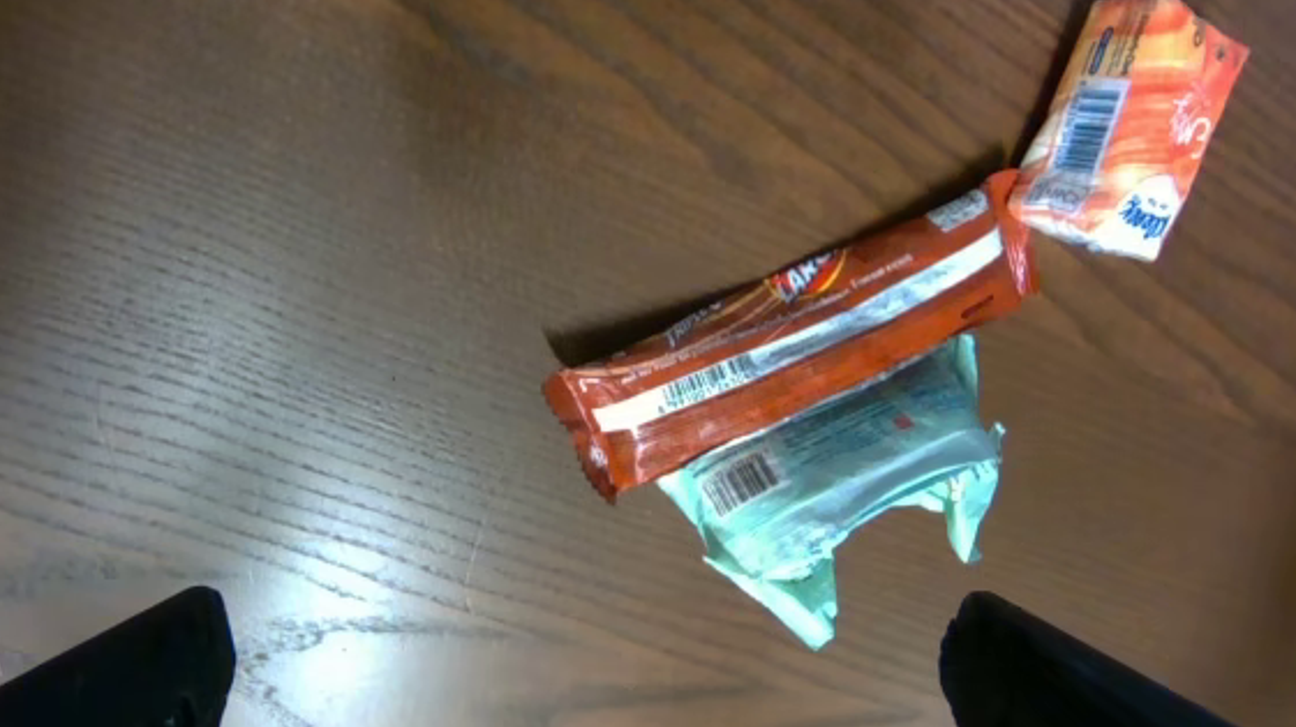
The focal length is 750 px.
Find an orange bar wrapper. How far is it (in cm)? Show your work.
Location: (1114, 158)
Opposite edges: (1057, 90), (1203, 154)
Size in the image = √((1203 - 1057)² + (154 - 90)²) = 159 px
True size ≈ 4.9 cm
Depth = focal length · true size / size in the image = 750 · 4.9 / 159 = 23.1 cm
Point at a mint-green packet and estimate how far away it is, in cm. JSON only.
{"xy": [883, 448], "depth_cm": 24.6}
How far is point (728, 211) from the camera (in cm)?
24.6
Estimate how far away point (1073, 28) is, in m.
0.251
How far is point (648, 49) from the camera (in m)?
0.224
